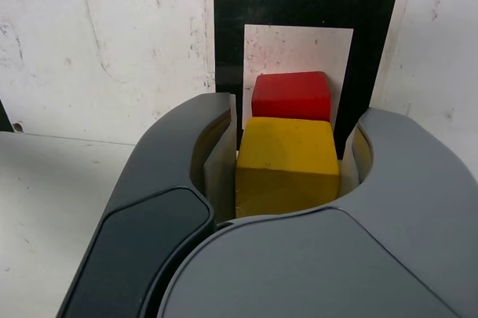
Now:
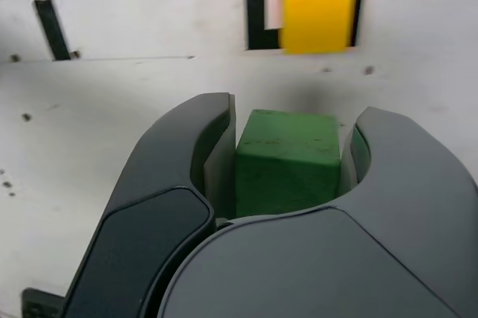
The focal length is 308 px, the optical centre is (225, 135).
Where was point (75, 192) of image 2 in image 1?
[24, 257]
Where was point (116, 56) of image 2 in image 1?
[63, 135]
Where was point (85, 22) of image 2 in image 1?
[26, 95]
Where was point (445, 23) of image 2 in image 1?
[465, 150]
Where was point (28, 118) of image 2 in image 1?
out of view
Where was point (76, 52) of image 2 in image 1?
[17, 125]
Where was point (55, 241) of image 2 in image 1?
[4, 298]
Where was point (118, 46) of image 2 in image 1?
[64, 125]
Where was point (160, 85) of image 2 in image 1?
[114, 171]
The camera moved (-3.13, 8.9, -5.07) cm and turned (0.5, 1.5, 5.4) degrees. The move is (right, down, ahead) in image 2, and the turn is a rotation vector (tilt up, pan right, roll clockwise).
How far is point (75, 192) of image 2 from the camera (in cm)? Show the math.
Same point in image 1: (24, 257)
Lens distortion: small
With the camera's turn undone = (24, 257) rotated by (-0.5, -1.5, -5.4) degrees = (24, 281)
Shift in y = 281 − 192 = 89 px
Pixels from centre = 281 − 135 = 146 px
Depth = (focal length × move down − pixels from centre × move ahead) ÷ shift = (308 × 8.9 − 146 × (-5.07)) ÷ 89 = (2741.2 − (-740.22)) ÷ 89 = 3481.42 ÷ 89 = 39.1 cm
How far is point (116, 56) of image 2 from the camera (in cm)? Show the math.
Same point in image 1: (63, 135)
Lens distortion: small
With the camera's turn undone = (63, 135) rotated by (-0.5, -1.5, -5.4) degrees = (53, 154)
Shift in y = 154 − 56 = 98 px
Pixels from centre = 154 − 135 = 19 px
Depth = (focal length × move down − pixels from centre × move ahead) ÷ shift = (308 × 8.9 − 19 × (-5.07)) ÷ 98 = (2741.2 − (-96.33)) ÷ 98 = 2837.53 ÷ 98 = 29.0 cm
